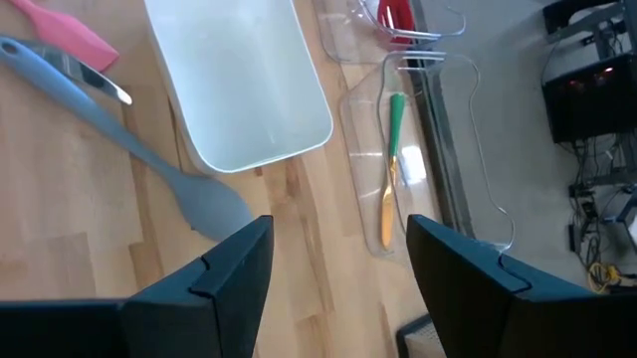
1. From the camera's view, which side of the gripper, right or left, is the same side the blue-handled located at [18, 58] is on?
left
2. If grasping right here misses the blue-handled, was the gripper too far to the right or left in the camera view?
right
